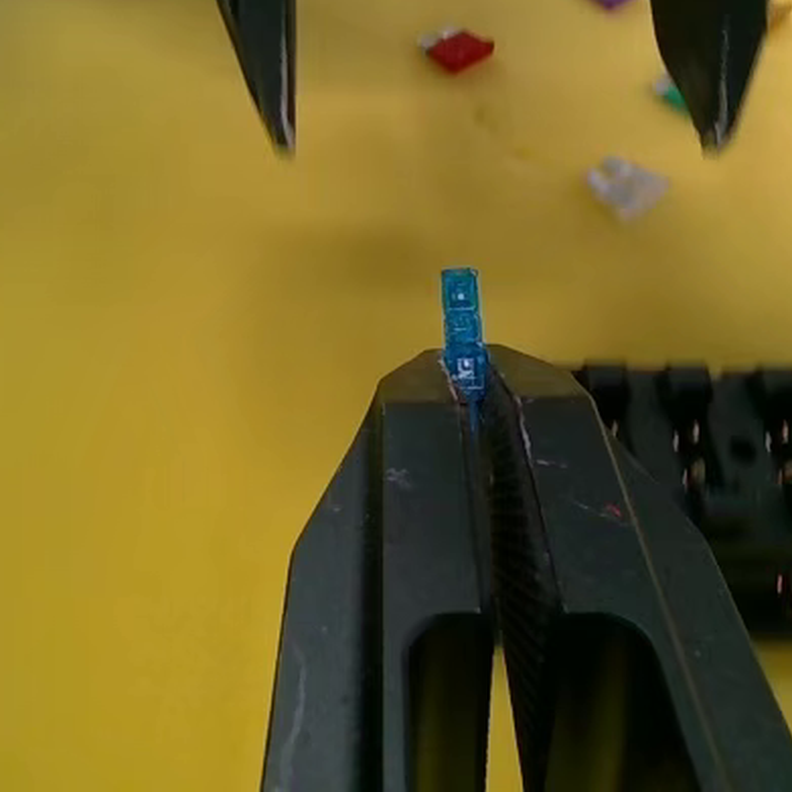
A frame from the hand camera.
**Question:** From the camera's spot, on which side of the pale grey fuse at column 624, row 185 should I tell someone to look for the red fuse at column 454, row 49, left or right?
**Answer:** Left

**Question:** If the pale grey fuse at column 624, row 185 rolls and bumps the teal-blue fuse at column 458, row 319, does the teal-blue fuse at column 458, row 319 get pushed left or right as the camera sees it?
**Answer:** Left

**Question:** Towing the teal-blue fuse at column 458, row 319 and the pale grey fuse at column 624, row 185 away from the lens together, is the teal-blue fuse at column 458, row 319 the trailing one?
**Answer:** Yes

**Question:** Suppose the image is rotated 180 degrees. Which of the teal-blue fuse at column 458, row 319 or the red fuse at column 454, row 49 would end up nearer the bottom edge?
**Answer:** The red fuse

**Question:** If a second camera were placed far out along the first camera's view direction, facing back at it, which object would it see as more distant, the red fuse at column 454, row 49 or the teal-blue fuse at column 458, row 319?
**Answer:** The teal-blue fuse

